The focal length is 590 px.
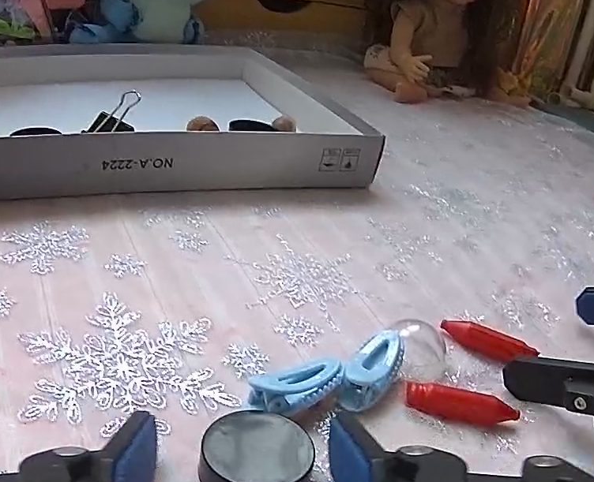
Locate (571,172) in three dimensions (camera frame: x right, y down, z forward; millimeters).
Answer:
(267, -70, 527)

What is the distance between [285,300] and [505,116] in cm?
49.4

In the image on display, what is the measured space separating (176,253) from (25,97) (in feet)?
0.80

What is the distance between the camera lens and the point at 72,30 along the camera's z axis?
0.46 meters

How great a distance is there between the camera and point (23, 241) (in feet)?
0.80

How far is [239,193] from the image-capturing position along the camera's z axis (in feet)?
1.08

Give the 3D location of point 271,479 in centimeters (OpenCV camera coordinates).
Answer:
(-0.6, 6.5, 15.2)

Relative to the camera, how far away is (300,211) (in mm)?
326

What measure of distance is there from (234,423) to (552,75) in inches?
34.08

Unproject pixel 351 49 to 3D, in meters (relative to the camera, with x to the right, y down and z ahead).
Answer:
(0.069, -0.238, 0.706)

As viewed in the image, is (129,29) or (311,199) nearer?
(311,199)

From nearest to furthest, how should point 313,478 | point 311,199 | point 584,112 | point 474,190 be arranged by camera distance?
point 313,478 < point 311,199 < point 474,190 < point 584,112

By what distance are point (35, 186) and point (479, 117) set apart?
19.17 inches

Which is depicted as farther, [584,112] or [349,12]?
[584,112]

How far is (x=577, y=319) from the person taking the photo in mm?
290

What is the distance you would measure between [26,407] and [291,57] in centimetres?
53.9

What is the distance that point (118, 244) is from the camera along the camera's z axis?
0.26 metres

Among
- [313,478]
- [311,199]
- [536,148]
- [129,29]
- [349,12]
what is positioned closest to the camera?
[313,478]

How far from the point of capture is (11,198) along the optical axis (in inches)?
10.66

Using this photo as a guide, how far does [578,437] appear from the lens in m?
0.21

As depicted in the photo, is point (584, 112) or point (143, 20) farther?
point (584, 112)

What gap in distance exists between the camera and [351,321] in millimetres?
245

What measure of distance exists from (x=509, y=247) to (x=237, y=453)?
244 mm
